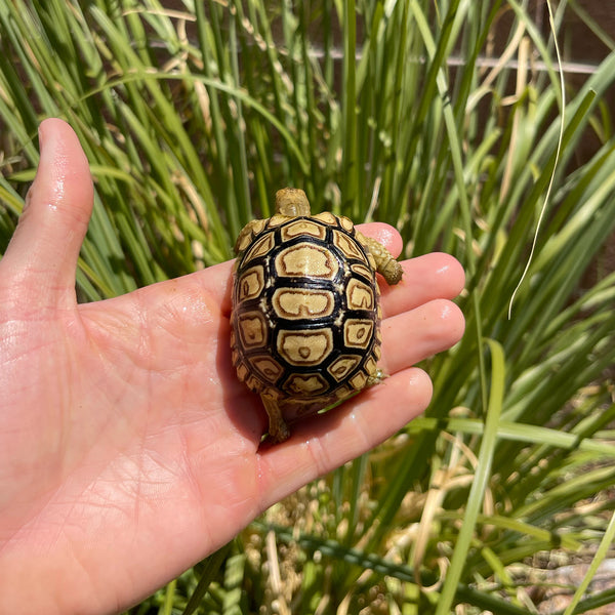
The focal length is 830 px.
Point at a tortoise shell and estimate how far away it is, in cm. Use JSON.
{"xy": [304, 311], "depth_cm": 22.9}
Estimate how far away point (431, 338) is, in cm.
25.5
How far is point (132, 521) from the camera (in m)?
0.225
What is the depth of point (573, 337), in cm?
28.9
